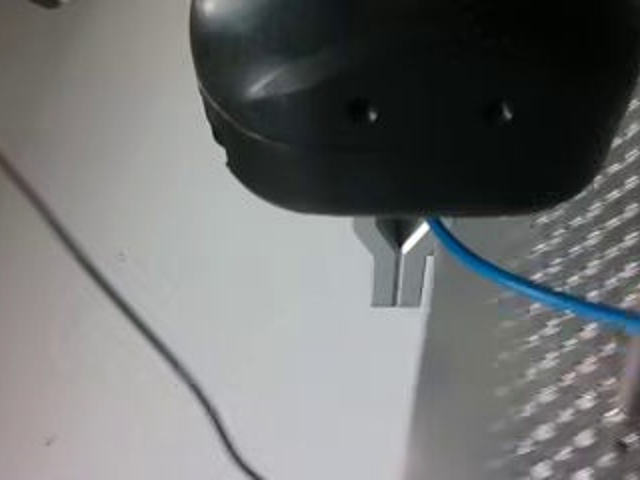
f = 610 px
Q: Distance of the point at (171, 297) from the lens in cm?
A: In camera coordinates, the point at (171, 297) has a depth of 45.0 centimeters.
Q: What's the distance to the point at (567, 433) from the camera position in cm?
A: Measured from the camera, the point at (567, 433) is 31.2 centimeters away.
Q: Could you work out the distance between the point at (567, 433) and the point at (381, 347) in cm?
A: A straight line from the point at (567, 433) to the point at (381, 347) would be 11.7 centimeters long.
